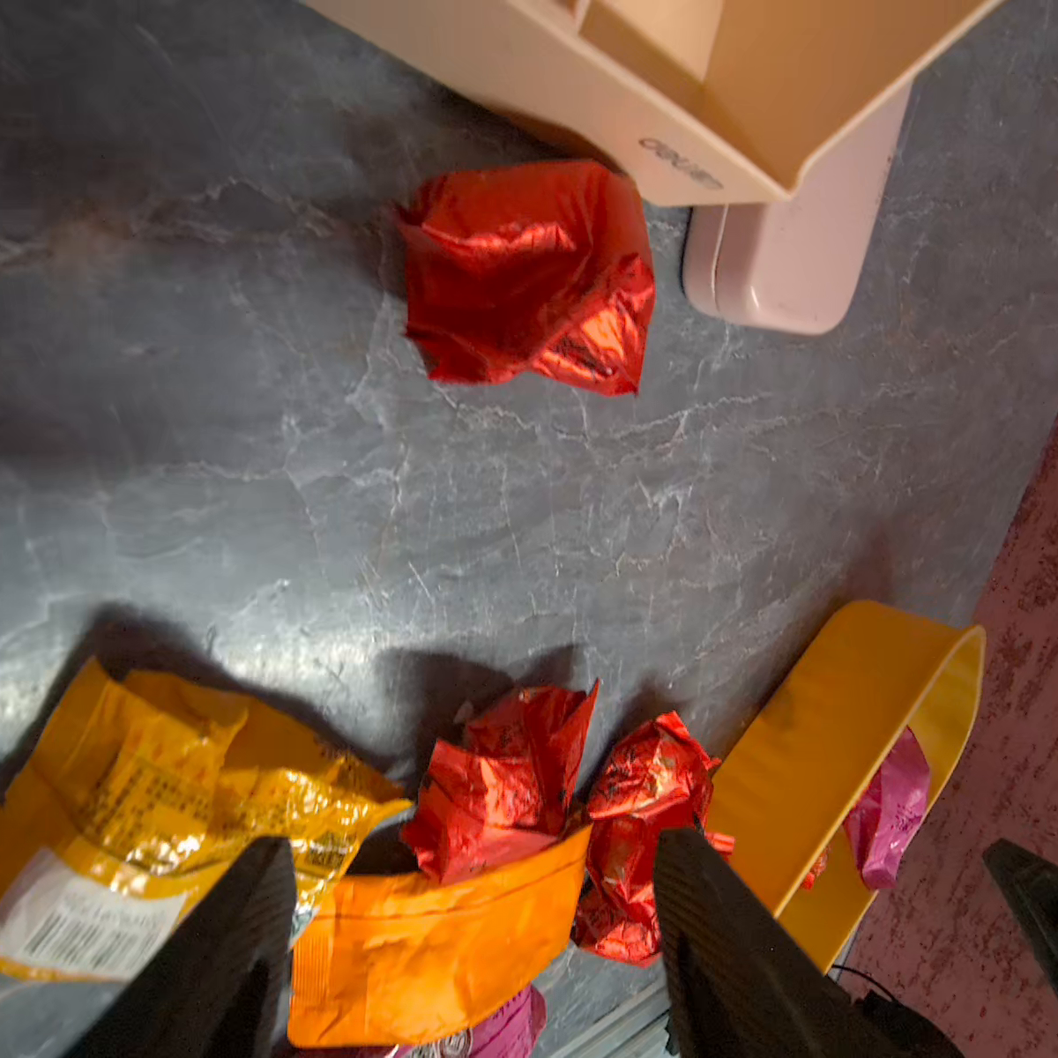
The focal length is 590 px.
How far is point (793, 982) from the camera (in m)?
0.063
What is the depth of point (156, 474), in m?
0.135
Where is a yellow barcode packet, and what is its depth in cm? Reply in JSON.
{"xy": [167, 769], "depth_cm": 12.9}
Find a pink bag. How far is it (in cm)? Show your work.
Pixel: (884, 821)
Edge pixels: (860, 874), (918, 744)
Apparent span = √((918 − 860)² + (874 − 744)²) = 142 px
Physical span ≈ 8.9 cm
Depth = focal length × physical span / apparent span = 590 × 8.9 / 142 = 37.0 cm
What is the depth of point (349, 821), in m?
0.170
